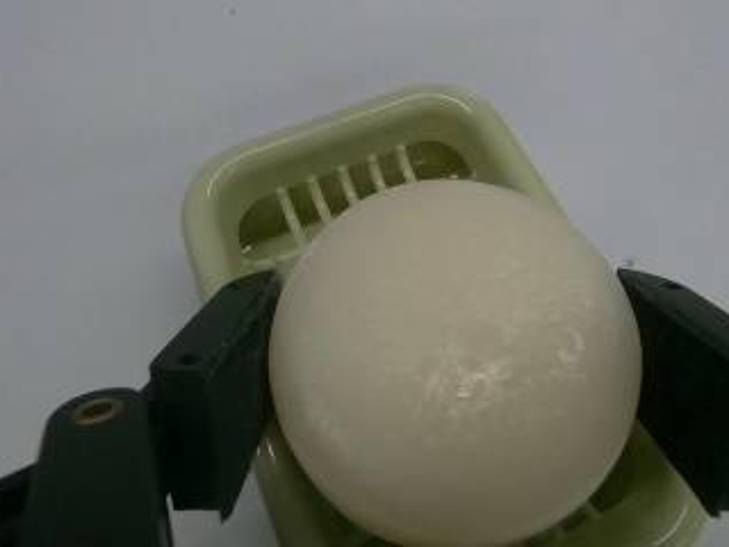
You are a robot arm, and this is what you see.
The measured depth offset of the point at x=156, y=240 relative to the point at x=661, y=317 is eight centimetres.
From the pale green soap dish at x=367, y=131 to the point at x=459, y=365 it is eight centimetres.
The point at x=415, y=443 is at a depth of seven centimetres.
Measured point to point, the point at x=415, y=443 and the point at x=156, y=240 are twelve centimetres apart.
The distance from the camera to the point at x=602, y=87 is seventeen centimetres.
